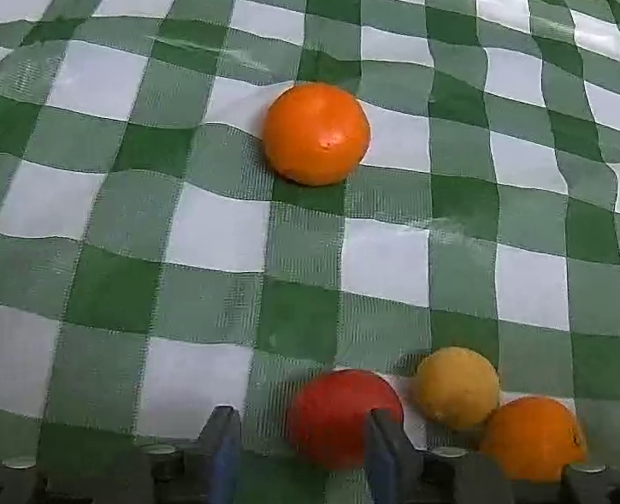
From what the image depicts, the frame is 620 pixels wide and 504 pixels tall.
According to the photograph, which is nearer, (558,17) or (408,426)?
(408,426)

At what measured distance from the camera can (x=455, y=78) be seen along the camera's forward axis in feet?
0.942

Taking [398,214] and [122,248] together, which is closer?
[122,248]

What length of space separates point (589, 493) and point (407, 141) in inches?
7.67

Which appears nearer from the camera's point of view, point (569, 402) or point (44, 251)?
point (44, 251)

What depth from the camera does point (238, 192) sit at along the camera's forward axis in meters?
0.230

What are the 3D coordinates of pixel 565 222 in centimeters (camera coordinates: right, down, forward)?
(10.9, -1.3, 25.7)

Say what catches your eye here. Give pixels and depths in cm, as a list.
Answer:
- yellow fruit [458, 385]: 19.3 cm
- red fruit [337, 410]: 17.4 cm
- green-and-white checked cloth [494, 56]: 30.3 cm

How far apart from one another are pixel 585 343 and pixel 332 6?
0.197 meters

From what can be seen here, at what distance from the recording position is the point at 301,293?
216mm

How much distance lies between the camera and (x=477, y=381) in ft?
0.636

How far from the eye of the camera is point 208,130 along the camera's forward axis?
0.785ft

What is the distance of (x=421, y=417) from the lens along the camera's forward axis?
0.204 metres

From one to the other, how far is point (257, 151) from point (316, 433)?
0.113m

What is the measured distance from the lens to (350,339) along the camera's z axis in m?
0.212

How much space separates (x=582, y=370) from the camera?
228 mm

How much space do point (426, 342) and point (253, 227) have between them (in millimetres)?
73

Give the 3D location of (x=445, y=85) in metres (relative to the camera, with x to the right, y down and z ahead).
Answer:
(0.062, -0.077, 0.283)
